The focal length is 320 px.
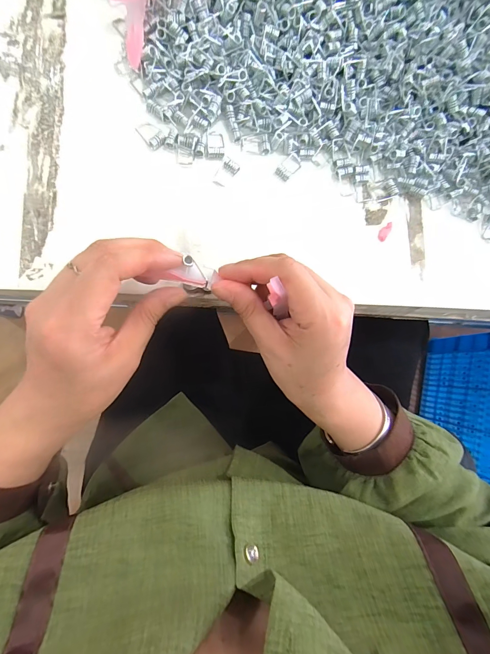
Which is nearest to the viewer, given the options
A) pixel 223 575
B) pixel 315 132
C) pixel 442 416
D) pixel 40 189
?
pixel 223 575

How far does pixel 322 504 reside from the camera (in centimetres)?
22.6

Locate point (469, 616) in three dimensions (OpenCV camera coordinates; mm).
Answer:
(118, 152, 169)

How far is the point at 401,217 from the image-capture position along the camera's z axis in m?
0.280

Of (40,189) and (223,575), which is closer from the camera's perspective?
(223,575)

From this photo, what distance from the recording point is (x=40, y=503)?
22.9cm

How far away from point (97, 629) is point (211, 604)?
0.057 metres

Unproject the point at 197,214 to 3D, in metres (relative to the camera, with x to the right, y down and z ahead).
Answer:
(-0.038, -0.089, 0.256)

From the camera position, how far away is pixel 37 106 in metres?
0.245

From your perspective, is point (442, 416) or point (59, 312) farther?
point (442, 416)

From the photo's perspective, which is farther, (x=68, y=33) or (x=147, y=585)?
(x=68, y=33)

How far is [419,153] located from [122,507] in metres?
0.357

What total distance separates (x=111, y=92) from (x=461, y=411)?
1059mm

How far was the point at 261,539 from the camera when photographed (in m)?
0.214

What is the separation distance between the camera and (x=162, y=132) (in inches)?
9.91

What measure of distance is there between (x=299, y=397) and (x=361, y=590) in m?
0.116

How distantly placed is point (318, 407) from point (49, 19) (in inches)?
14.32

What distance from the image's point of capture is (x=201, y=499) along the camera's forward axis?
0.219 m

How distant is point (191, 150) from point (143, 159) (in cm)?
3.9

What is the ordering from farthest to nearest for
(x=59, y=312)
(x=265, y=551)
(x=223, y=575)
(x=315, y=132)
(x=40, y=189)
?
1. (x=315, y=132)
2. (x=40, y=189)
3. (x=265, y=551)
4. (x=223, y=575)
5. (x=59, y=312)

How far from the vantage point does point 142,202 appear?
0.252m

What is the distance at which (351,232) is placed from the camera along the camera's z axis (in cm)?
27.6

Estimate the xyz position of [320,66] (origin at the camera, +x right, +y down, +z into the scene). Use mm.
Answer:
(61, -210, 259)
